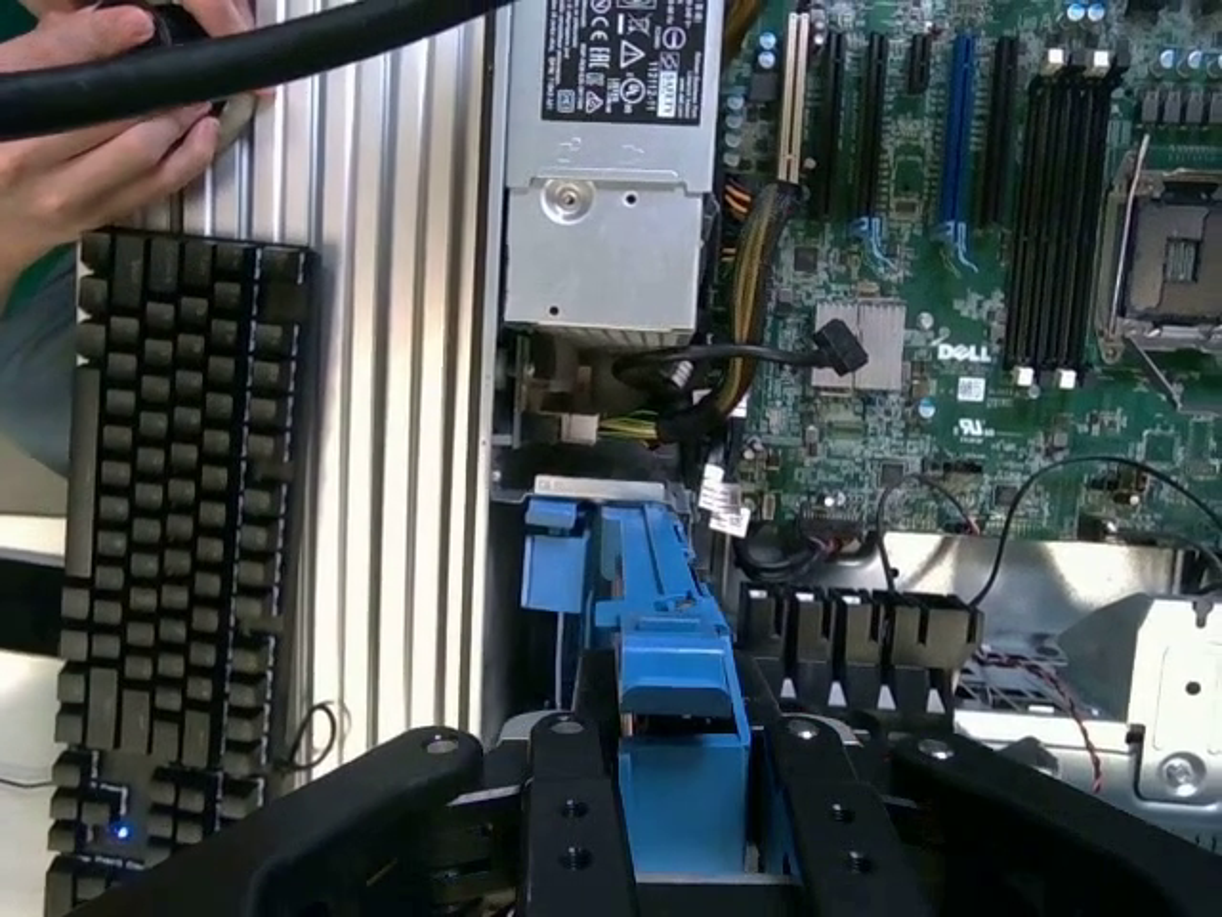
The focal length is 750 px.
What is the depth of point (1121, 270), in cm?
37.0
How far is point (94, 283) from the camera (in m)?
0.397
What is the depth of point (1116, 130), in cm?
36.7
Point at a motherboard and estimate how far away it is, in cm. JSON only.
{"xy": [1028, 291], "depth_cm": 37.5}
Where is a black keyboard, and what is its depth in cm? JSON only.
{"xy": [172, 721], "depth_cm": 41.3}
